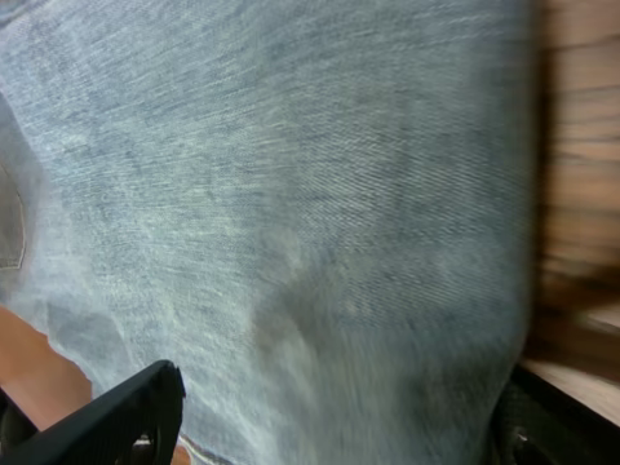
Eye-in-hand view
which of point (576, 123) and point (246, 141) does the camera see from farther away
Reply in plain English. Point (246, 141) is farther.
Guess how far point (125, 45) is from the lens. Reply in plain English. Approximately 12.1 cm.
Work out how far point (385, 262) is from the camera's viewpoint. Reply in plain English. Somewhere near 9.1 cm.
